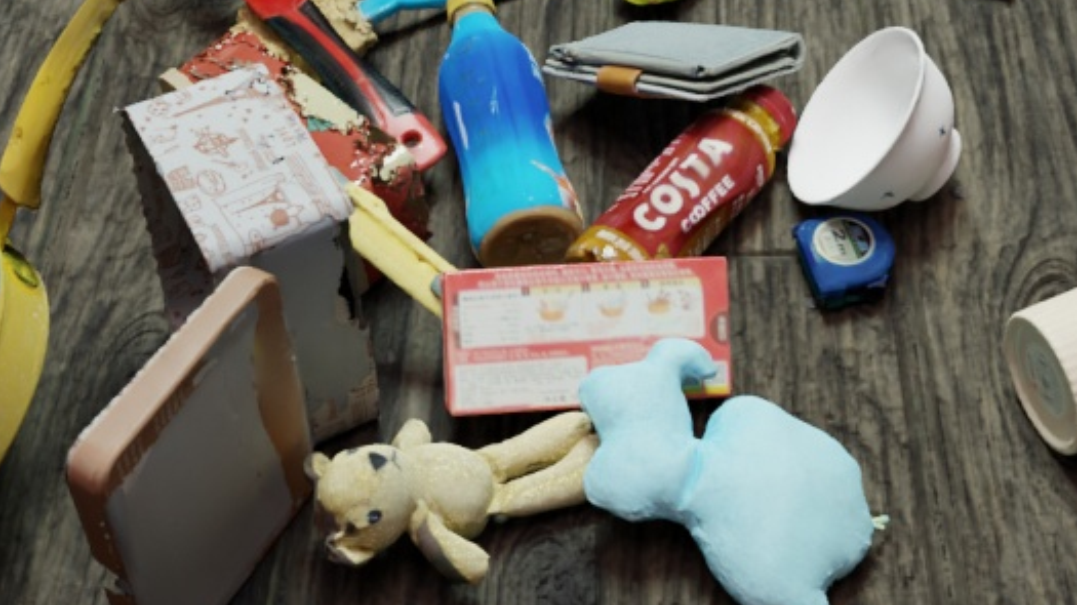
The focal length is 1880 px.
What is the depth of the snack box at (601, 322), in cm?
100.1
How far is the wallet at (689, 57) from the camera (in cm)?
114.8
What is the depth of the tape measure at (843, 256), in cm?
107.7
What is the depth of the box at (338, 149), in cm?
110.0
